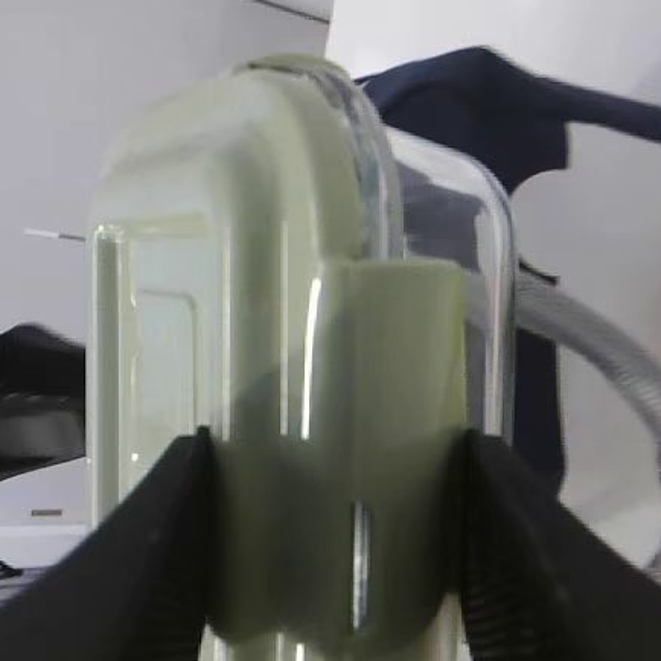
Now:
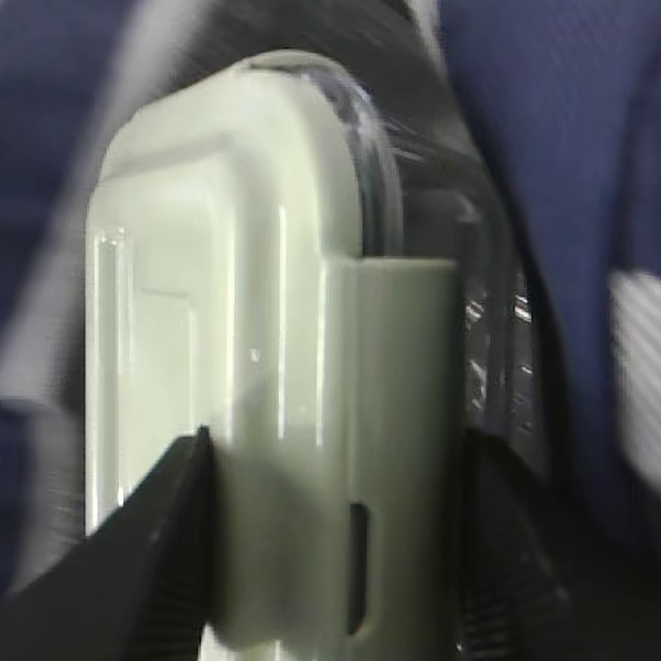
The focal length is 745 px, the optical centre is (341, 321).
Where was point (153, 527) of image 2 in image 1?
on the gripper
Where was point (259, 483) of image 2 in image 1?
moved
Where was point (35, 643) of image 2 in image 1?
on the gripper
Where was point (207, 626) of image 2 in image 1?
moved
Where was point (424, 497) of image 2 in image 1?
moved
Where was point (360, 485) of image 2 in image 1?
moved
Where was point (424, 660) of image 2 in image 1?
moved
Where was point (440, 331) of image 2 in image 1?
moved
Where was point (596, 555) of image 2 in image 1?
on the gripper
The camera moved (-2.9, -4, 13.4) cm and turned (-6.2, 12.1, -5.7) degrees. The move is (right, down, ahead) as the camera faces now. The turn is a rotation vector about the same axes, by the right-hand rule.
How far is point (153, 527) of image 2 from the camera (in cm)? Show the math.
Match in image 1: it moves with the camera, so can't triangulate
Estimated depth: about 8.7 cm
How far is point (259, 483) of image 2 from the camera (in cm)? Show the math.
Match in image 1: it moved, so can't triangulate
Estimated depth: about 10.4 cm
